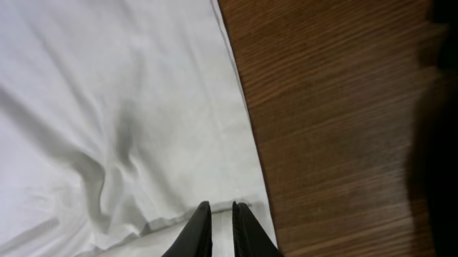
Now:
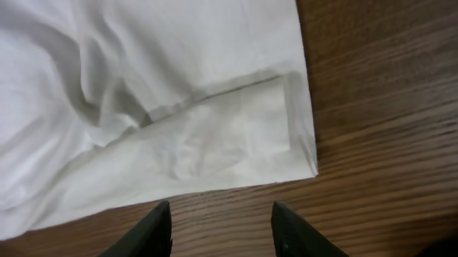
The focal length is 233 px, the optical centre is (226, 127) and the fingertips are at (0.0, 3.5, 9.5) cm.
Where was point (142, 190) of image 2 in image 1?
out of view
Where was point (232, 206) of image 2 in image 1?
out of view
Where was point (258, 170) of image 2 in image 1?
out of view
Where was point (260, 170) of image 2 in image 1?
out of view
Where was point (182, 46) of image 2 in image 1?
[181, 177]
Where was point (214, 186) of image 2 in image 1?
out of view
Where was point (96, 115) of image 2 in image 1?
[107, 224]
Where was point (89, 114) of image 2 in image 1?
[101, 224]
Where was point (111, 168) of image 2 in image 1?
out of view
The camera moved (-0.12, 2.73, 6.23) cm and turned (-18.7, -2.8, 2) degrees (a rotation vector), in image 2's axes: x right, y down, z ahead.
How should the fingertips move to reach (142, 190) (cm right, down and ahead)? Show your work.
Same point in image 1: out of view, so can't triangulate
Depth by eye ≈ 18.7 cm
Right of the camera ≈ -6.9 cm
Down from the camera ≈ 5.1 cm
Offset = (right, down, depth) - fingertips = (-6.9, 5.1, 18.7) - (0.0, 3.5, 9.5) = (-6.9, 1.6, 9.2) cm
Between the fingers? no
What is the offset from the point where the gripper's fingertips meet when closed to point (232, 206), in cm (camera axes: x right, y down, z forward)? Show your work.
Same point in image 1: out of view, so can't triangulate
Depth by eye ≈ 18.8 cm
Right of the camera = (x - centre x) * depth / focal length = (232 - 226) * 18.8 / 233 = 0.5 cm
Down from the camera = (y - centre y) * depth / focal length = (206 - 127) * 18.8 / 233 = 6.4 cm
Offset = (right, down, depth) - fingertips = (0.5, 6.4, 18.8) - (0.0, 3.5, 9.5) = (0.5, 2.9, 9.3) cm
Between the fingers? no
